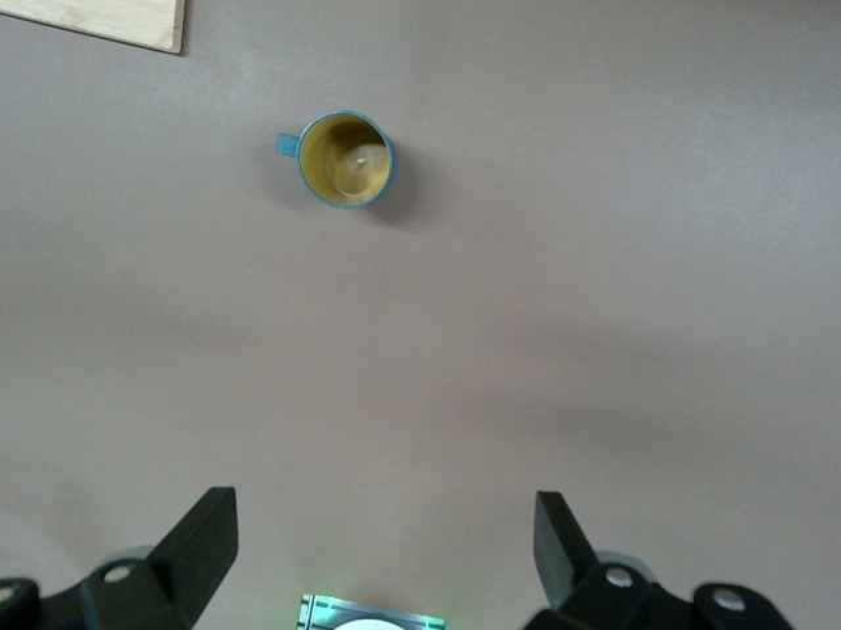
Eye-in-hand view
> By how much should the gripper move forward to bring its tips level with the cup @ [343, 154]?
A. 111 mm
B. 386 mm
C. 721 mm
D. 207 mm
B
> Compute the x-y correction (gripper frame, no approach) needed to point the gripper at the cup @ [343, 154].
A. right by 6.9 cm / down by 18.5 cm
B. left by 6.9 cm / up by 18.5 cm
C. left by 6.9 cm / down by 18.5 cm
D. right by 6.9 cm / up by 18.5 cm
B
